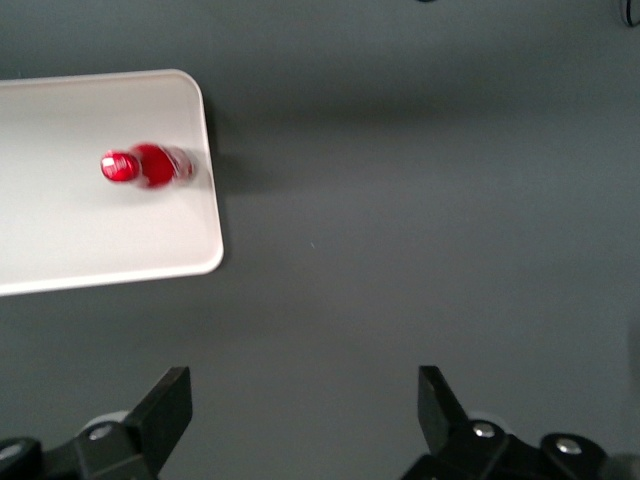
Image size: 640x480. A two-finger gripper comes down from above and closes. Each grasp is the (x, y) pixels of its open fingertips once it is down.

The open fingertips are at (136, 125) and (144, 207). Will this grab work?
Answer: Yes

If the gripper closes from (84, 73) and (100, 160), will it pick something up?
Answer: No

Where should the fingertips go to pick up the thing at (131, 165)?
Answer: [[130, 137], [141, 195]]

